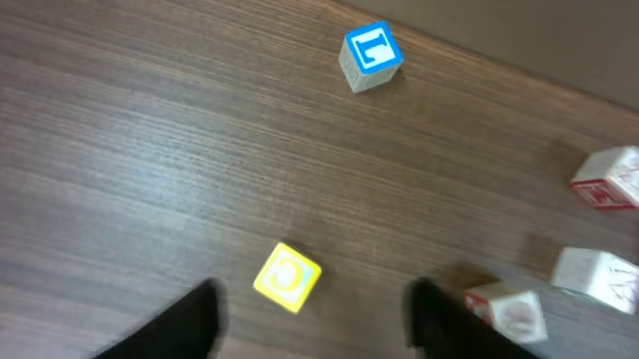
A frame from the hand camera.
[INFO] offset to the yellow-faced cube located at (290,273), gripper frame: 1.7 cm to the left; 5.8 cm down; 7.3 cm forward
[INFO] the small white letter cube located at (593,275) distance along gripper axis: 8.6 cm
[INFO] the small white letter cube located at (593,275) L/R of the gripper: right
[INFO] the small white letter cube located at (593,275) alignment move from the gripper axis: 17.4 cm to the right; 7.2 cm down
